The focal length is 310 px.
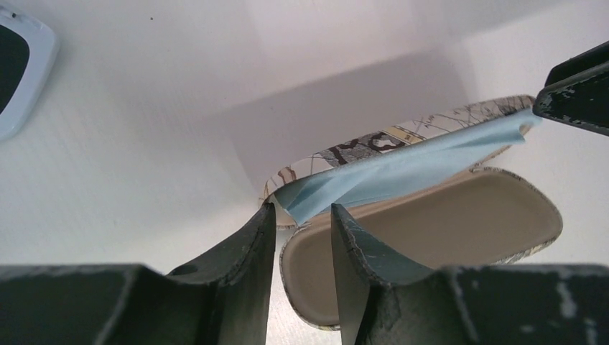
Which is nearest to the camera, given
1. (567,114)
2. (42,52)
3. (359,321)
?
(359,321)

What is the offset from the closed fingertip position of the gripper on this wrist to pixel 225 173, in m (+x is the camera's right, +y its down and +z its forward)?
(-0.045, -0.018, 0.030)

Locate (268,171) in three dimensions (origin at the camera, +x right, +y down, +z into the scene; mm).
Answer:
(-23, -2, 185)

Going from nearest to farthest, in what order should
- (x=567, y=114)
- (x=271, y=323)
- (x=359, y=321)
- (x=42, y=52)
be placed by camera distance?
1. (x=359, y=321)
2. (x=567, y=114)
3. (x=42, y=52)
4. (x=271, y=323)

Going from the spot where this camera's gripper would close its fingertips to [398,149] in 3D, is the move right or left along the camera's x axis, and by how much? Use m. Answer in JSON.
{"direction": "right", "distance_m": 0.044}

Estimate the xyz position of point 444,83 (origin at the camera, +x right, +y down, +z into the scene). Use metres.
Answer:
(0.090, -0.060, 0.201)

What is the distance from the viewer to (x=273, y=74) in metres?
0.180

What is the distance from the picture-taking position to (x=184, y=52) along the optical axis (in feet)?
0.558

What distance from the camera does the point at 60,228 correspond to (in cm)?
16.6

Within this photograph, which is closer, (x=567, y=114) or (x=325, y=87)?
(x=567, y=114)

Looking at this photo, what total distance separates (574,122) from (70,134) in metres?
0.242

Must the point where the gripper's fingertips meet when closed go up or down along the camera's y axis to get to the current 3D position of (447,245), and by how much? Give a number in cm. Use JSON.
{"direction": "down", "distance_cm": 2.1}

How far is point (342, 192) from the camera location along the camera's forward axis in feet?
0.513

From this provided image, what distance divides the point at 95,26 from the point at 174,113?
5.8 centimetres

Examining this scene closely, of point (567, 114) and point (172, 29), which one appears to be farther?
point (172, 29)

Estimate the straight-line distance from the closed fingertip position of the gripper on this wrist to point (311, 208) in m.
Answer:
0.008

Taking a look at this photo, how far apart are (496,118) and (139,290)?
0.164 metres

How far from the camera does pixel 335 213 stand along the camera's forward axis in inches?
5.07

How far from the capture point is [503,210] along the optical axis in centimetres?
18.5

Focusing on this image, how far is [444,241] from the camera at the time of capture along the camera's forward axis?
0.171 metres

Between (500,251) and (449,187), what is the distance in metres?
0.046

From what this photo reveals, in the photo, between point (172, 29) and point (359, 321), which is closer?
point (359, 321)

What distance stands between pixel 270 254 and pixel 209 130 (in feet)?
0.296

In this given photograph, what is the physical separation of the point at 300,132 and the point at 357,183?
0.052 meters

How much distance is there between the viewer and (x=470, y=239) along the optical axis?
6.75 inches

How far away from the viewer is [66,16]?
15.8cm

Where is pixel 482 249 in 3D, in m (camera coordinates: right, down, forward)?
(0.095, 0.040, 0.167)
